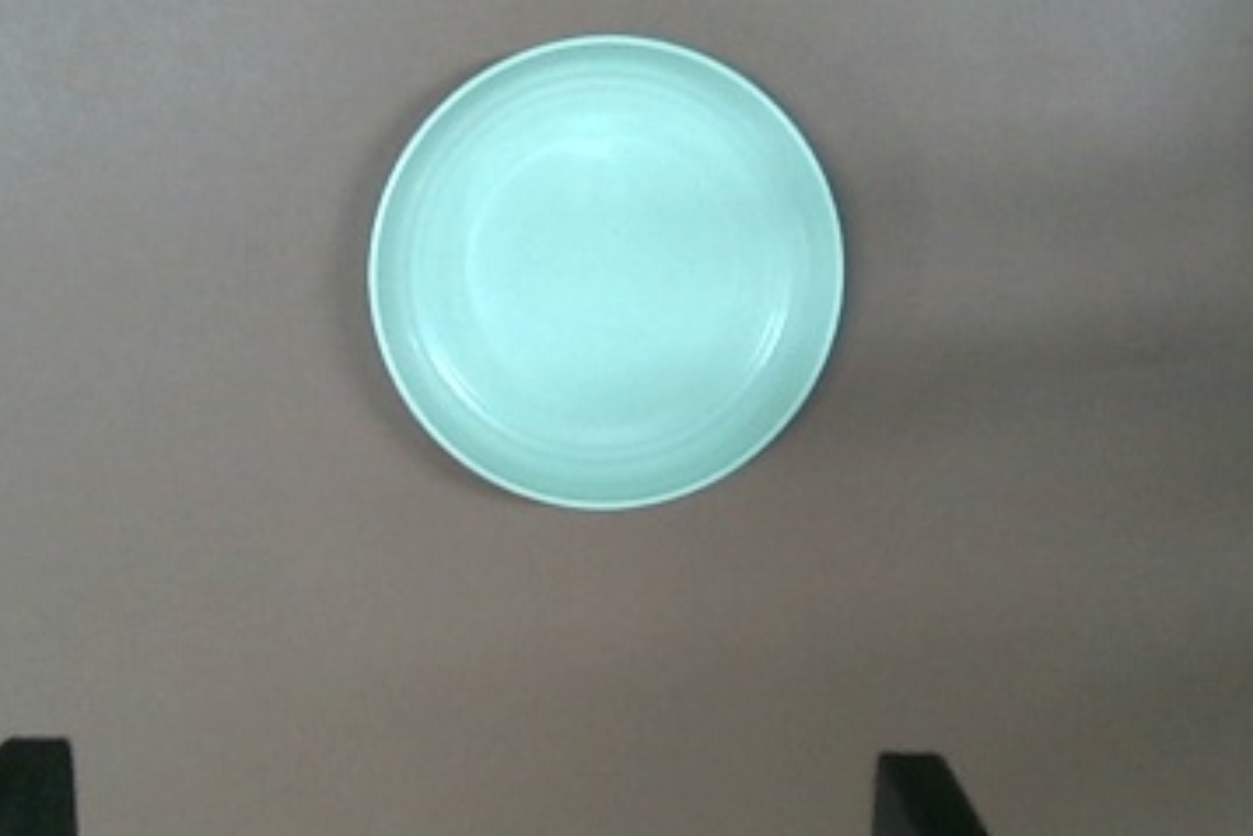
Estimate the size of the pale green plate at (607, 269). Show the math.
Real size: about 18.6 cm
Edges: (607, 36), (607, 508)
Size in pixels = 508 - 36 = 472 px
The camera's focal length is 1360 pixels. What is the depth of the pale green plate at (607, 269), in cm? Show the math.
Depth = focal length * real size / size in pixels = 1360 * 18.6 / 472 = 53.6 cm
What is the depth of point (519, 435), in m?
0.551
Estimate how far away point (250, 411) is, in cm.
55.5
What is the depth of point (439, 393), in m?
0.545
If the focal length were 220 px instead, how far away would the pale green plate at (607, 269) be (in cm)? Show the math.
Depth = focal length * real size / size in pixels = 220 * 18.6 / 472 = 8.7 cm
